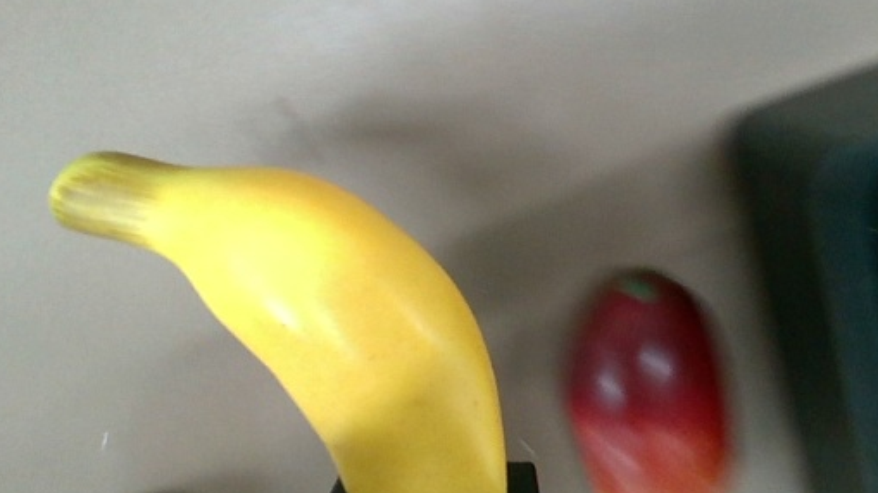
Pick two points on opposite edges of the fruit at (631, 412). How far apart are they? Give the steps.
True span ≈ 5.6 cm
Endpoints: (571, 422), (723, 398)
Span in the image = √((723 − 571)² + (422 − 398)²) = 154 px
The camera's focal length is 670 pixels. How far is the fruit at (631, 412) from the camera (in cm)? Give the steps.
Distance from the camera = focal length × true span / span in the image = 670 × 5.6 / 154 = 24.4 cm
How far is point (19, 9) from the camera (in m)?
0.238
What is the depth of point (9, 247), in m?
0.268
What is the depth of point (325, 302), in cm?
13.4
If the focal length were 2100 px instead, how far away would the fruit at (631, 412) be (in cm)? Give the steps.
Distance from the camera = focal length × true span / span in the image = 2100 × 5.6 / 154 = 76.4 cm
